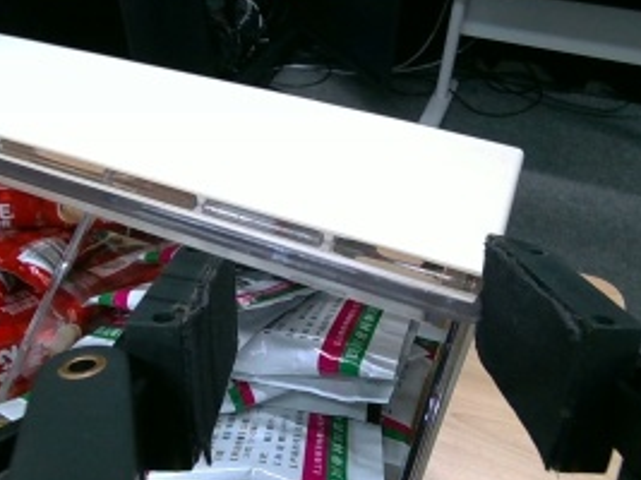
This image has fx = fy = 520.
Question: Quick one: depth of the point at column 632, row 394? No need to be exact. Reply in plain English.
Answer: About 0.07 m from the camera.

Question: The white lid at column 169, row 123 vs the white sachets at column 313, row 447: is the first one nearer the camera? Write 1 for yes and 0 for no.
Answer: 0

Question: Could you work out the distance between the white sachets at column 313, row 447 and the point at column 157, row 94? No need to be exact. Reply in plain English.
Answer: approx 0.14 m

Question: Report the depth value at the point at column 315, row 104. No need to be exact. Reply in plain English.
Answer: It's about 0.20 m away.

